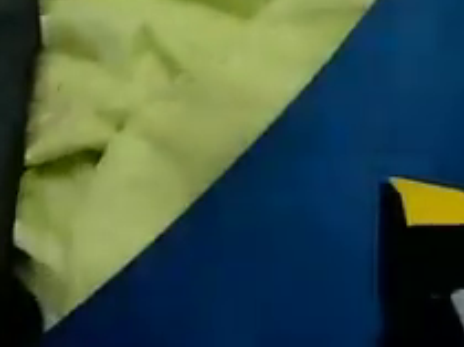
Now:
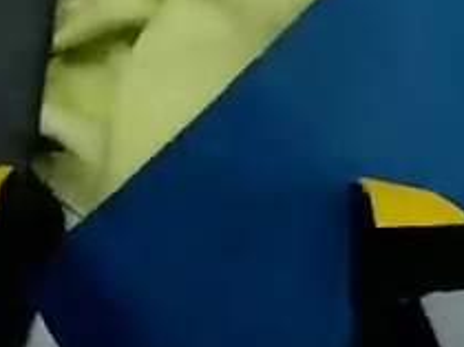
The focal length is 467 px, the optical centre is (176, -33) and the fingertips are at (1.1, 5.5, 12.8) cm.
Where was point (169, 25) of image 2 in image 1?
[128, 150]
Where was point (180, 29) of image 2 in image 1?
[138, 156]
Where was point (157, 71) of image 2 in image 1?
[118, 198]
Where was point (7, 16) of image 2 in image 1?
out of view
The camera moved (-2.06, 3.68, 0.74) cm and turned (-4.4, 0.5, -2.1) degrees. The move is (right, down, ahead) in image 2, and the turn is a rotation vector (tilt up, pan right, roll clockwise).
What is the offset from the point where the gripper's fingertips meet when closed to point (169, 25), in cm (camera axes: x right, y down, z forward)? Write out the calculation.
Same point in image 1: (128, 150)
Lens distortion: too large to triangulate
Estimated depth: about 14.9 cm
Right of the camera = (x - centre x) * depth / focal length = (169 - 176) * 14.9 / 467 = -0.2 cm
Down from the camera = (y - centre y) * depth / focal length = (25 - (-33)) * 14.9 / 467 = 1.9 cm
From the fingertips = (right, down, depth) - fingertips = (-0.2, 1.9, 14.9) - (1.1, 5.5, 12.8) = (-1.3, -3.6, 2.1) cm
Would the fingertips close on that exact spot? no
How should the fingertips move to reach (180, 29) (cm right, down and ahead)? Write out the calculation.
Same point in image 1: (138, 156)
Lens distortion: too large to triangulate
Estimated depth: about 14.6 cm
Right of the camera = (x - centre x) * depth / focal length = (180 - 176) * 14.6 / 467 = 0.1 cm
Down from the camera = (y - centre y) * depth / focal length = (29 - (-33)) * 14.6 / 467 = 1.9 cm
From the fingertips = (right, down, depth) - fingertips = (0.1, 1.9, 14.6) - (1.1, 5.5, 12.8) = (-1.0, -3.6, 1.8) cm
Would the fingertips close on that exact spot? no
